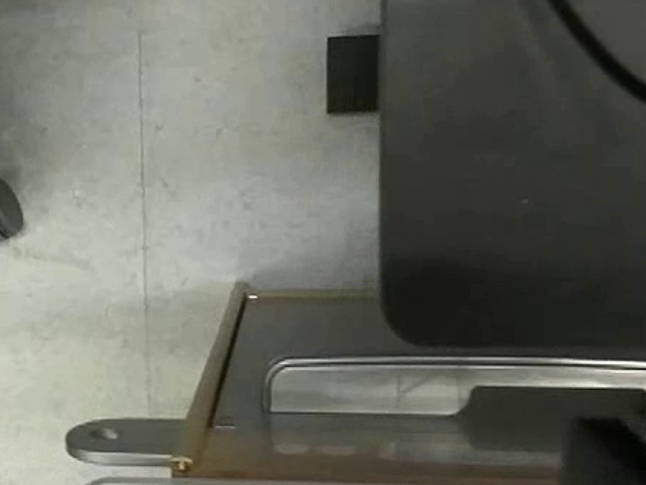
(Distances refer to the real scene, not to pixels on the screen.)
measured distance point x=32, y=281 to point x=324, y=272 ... 0.303 meters
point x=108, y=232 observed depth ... 1.073 meters
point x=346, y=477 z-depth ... 0.549 meters
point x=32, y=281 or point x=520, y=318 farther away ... point x=32, y=281
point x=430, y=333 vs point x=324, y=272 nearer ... point x=430, y=333
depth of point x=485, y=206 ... 0.369 meters
